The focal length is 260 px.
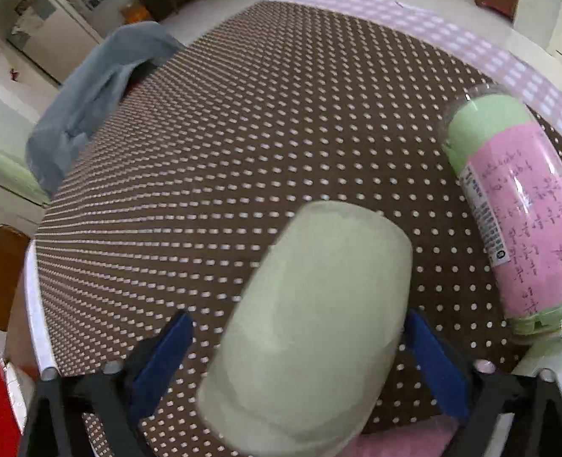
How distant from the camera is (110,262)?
223 mm

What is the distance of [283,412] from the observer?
73 millimetres

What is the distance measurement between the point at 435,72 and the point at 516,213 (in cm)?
16.7

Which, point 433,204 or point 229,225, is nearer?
point 433,204

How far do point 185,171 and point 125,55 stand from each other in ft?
1.611

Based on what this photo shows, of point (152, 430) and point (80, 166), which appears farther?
point (80, 166)

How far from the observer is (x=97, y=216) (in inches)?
10.09

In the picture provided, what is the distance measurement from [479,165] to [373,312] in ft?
0.328

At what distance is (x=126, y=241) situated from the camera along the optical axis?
0.731ft

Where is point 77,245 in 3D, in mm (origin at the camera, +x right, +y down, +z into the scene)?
(-262, 18, 258)

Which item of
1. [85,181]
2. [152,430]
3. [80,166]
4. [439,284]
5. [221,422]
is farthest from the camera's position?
[80,166]

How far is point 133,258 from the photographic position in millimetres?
212

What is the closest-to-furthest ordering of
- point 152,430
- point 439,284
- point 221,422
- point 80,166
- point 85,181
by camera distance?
point 221,422 → point 439,284 → point 152,430 → point 85,181 → point 80,166

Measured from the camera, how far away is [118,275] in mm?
213

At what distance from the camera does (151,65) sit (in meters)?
0.453

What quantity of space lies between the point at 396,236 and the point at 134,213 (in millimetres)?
234

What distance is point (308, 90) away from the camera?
211mm

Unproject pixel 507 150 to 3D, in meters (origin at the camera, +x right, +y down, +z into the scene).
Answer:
(0.112, -0.041, 0.089)

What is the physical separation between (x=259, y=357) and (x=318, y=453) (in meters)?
0.044

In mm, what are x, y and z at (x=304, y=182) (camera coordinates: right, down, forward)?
(16, -32, 180)

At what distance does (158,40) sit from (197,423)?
0.685 m

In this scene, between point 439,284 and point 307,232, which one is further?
point 439,284

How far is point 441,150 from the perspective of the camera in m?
0.155
